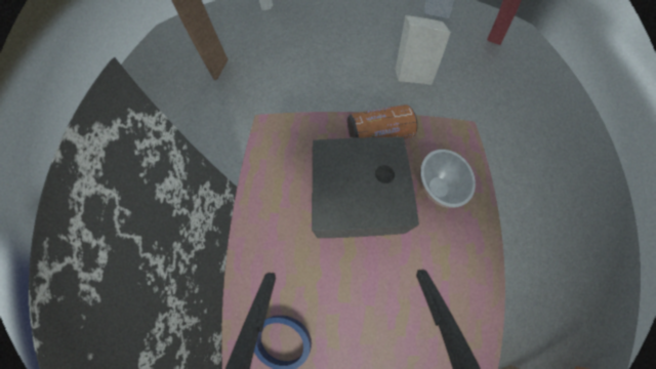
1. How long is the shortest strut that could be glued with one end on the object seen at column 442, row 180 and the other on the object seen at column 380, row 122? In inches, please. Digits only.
2.1
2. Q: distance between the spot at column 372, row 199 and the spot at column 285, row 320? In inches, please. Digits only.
8.9
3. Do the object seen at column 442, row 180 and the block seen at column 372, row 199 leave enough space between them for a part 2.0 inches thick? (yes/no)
No
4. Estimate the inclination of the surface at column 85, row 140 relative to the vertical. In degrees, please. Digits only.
0
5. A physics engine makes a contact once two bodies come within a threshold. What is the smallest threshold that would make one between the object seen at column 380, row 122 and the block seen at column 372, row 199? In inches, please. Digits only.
0.3
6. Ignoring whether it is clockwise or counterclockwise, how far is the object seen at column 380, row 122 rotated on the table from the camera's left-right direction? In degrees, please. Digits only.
13
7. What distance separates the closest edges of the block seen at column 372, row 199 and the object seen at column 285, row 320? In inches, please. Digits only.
5.5
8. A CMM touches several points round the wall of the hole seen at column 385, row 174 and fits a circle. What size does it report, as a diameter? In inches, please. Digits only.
1.2
